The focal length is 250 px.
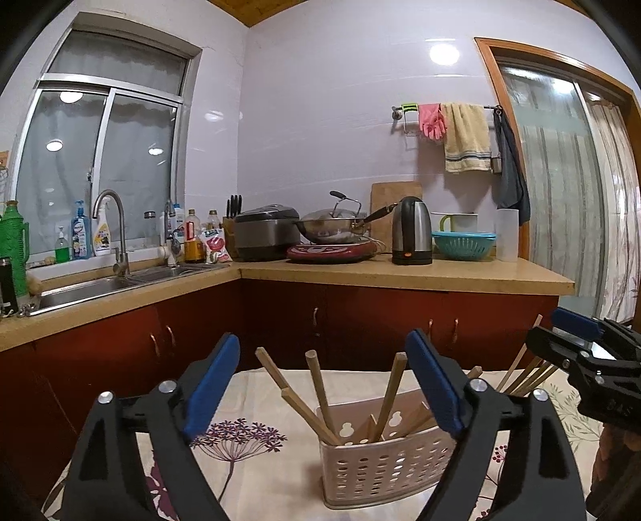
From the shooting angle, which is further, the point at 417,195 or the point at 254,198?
the point at 254,198

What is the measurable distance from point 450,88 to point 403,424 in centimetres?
142.5

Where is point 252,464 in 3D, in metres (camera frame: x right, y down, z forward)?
(-0.101, 0.283, 0.261)

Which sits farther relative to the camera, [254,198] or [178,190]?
[254,198]

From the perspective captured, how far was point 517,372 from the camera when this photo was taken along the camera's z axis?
400 mm

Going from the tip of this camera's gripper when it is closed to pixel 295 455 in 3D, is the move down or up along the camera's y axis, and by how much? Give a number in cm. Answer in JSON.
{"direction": "down", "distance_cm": 24.4}

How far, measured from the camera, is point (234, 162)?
1546mm

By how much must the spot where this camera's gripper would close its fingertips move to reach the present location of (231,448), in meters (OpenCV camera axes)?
(-0.140, 0.245, 0.158)

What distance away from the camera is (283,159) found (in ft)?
4.582

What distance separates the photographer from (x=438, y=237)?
33.92 inches

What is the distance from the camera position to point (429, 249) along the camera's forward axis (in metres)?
0.788

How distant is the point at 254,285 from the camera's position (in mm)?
893

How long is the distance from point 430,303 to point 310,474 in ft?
1.704

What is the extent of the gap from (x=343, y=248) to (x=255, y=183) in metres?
0.947

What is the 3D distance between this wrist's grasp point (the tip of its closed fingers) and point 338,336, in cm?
66.1

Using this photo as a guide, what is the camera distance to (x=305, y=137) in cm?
130.9

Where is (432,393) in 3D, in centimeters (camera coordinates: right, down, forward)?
(4.3, 4.9, 8.1)

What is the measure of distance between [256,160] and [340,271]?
3.815 feet

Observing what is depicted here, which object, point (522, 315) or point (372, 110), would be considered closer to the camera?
point (522, 315)

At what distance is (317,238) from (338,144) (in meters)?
0.638

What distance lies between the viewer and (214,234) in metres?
1.119

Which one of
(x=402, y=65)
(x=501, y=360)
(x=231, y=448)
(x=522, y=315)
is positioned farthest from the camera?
(x=402, y=65)

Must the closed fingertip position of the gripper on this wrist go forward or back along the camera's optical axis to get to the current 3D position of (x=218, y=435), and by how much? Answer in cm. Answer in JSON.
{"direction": "forward", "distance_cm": 19.1}

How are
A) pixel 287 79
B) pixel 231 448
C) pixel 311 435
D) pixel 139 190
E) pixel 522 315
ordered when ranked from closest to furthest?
pixel 231 448 → pixel 311 435 → pixel 522 315 → pixel 139 190 → pixel 287 79

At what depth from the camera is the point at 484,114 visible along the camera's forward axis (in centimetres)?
79.7

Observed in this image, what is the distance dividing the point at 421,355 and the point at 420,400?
194 mm

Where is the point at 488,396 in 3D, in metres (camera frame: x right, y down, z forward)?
(0.057, 0.044, 0.061)
